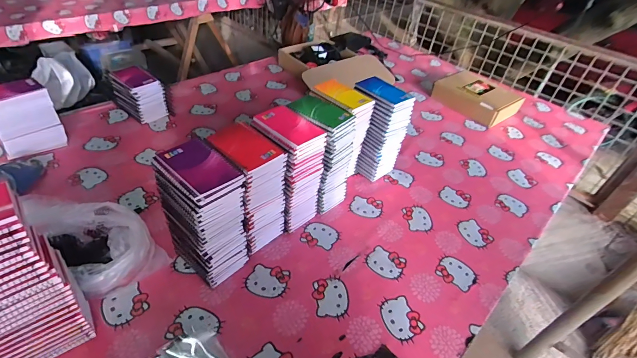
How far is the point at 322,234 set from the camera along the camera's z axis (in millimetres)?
791

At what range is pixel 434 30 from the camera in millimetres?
1770

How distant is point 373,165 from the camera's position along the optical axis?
0.92 m

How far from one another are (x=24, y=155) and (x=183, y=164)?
0.67 meters

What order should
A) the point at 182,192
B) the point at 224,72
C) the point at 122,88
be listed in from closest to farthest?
the point at 182,192 → the point at 122,88 → the point at 224,72

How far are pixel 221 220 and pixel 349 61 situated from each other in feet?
3.34

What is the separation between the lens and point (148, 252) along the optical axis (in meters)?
0.68

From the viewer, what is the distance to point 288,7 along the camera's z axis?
7.144 feet

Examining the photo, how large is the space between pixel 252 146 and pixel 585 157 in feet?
4.16

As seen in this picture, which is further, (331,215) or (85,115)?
(85,115)

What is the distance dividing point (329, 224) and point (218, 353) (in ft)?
1.20

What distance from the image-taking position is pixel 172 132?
1.05 m

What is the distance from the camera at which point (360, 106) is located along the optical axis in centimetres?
78.0

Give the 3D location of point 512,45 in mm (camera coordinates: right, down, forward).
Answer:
(895, -618, 1555)

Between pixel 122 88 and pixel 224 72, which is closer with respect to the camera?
pixel 122 88

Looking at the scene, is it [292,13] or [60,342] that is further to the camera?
[292,13]

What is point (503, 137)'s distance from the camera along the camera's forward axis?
1216 millimetres

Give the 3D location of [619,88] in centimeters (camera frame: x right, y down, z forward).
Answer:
(135.1, -40.6, 150.8)

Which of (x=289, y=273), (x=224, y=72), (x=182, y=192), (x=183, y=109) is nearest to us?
(x=182, y=192)

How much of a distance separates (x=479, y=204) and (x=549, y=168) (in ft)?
1.32

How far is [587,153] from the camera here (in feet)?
4.11

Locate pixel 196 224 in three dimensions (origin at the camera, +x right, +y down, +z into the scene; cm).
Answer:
(-19.9, 7.5, 54.8)

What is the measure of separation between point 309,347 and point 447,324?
27.6 centimetres
